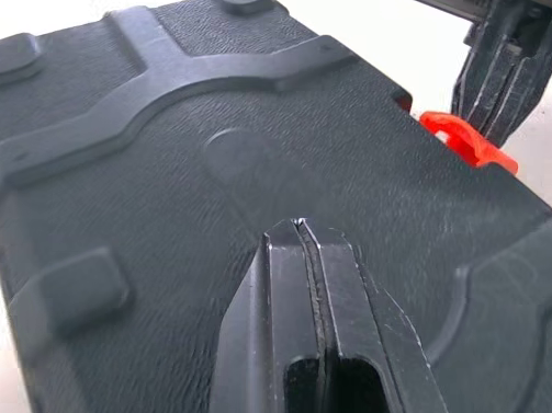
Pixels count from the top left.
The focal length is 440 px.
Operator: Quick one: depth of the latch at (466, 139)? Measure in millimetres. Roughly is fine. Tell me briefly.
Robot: It's roughly 152 mm from the lens.
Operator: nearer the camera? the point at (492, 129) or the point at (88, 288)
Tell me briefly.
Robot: The point at (88, 288) is the nearer one.
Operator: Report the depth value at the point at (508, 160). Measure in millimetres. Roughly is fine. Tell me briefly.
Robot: 154 mm or so.
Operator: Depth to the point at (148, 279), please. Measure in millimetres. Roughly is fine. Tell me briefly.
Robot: The depth is 102 mm.
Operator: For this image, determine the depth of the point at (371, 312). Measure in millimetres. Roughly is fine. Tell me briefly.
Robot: Looks like 66 mm.
